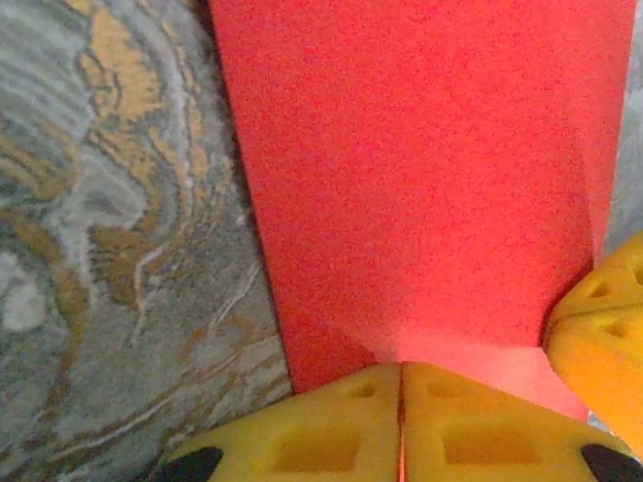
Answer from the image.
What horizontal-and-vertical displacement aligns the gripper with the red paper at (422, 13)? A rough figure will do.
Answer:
3 mm to the right / 61 mm up
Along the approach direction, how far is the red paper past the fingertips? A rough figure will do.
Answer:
10 mm
